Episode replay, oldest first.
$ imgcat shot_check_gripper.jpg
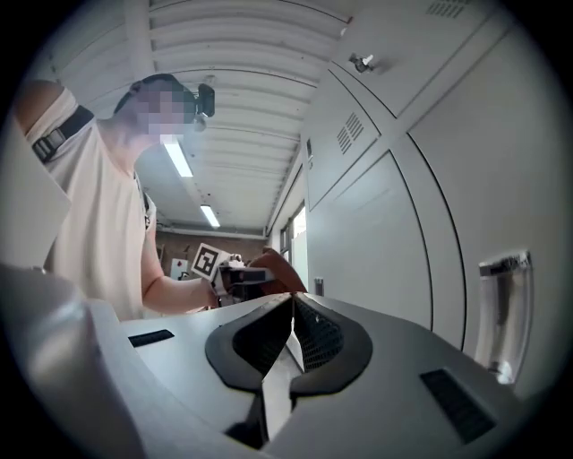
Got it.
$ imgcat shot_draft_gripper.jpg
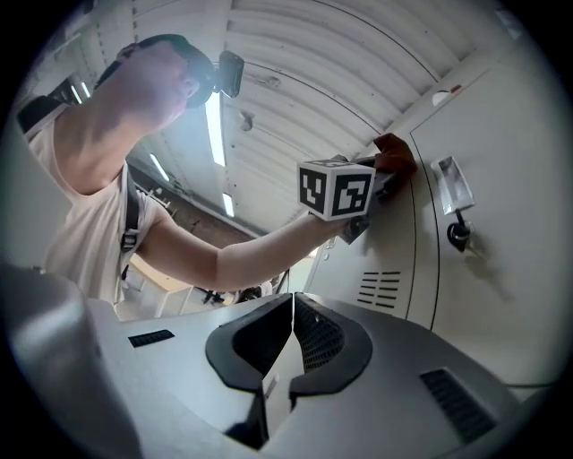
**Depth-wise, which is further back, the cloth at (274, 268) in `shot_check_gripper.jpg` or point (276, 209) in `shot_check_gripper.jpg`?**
point (276, 209) in `shot_check_gripper.jpg`

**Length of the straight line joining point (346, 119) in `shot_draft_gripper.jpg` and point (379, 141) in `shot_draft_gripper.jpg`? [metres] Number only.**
1.25

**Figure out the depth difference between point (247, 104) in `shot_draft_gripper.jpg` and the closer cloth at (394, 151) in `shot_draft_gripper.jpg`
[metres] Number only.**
1.01

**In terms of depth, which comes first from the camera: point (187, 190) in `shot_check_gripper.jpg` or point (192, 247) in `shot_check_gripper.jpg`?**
point (187, 190) in `shot_check_gripper.jpg`

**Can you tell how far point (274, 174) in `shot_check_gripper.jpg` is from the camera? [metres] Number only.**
2.27

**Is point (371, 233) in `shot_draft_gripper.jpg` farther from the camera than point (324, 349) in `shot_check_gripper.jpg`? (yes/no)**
Yes.

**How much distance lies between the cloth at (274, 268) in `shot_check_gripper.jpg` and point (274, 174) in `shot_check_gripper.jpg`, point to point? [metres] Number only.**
2.26

